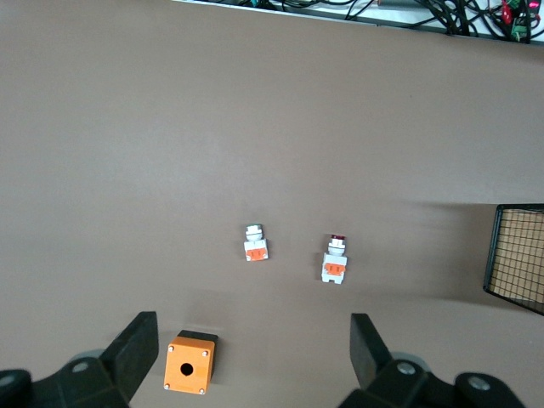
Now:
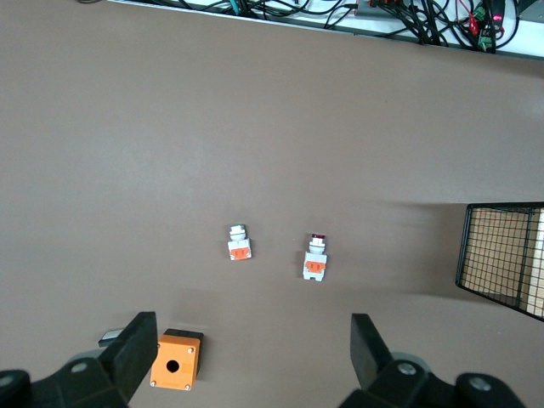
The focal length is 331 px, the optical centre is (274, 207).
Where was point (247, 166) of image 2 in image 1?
[265, 163]
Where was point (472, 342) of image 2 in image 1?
[501, 351]
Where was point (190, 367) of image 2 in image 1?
[205, 371]
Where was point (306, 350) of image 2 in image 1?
[324, 355]
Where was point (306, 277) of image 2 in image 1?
[325, 279]
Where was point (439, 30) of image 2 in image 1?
[468, 19]
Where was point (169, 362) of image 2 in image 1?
[183, 365]
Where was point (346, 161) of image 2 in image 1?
[368, 158]
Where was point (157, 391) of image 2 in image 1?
[171, 394]
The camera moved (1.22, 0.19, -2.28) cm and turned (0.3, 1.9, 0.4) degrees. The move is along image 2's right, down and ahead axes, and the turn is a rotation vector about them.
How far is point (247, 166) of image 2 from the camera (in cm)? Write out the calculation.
In image 1: (265, 163)
Lens distortion: small
With the camera's turn undone = (265, 163) rotated by (-0.3, -1.9, -0.4) degrees = (254, 165)
Disparity in x = 254 − 247 = 7 px, too small to triangulate
Estimated depth ≈ 61.5 cm
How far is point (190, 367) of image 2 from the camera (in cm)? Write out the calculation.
In image 1: (205, 371)
Lens distortion: small
With the camera's turn undone = (205, 371) rotated by (-0.3, -1.9, -0.4) degrees = (194, 375)
Disparity in y = 375 − 367 = 8 px, too small to triangulate
Estimated depth ≈ 56.0 cm
